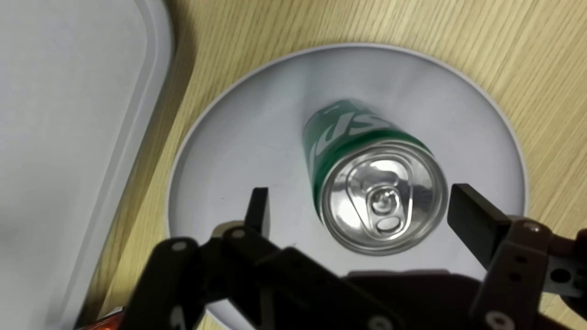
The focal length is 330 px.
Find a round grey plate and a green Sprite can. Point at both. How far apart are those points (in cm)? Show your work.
Round grey plate: pixel (241, 154), depth: about 24.0 cm
Green Sprite can: pixel (379, 189), depth: about 13.8 cm
Difference in the image plane: about 7.6 cm
Depth difference = 24.0 - 13.8 = 10.2 cm
Distance = sqrt(difference in the image plane^2 + depth difference^2) = sqrt(7.6^2 + 10.2^2) = 12.7 cm
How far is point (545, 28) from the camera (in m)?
0.217
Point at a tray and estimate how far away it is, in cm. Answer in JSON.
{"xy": [86, 52], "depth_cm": 21.6}
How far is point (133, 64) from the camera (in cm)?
21.9
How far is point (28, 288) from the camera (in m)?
0.279
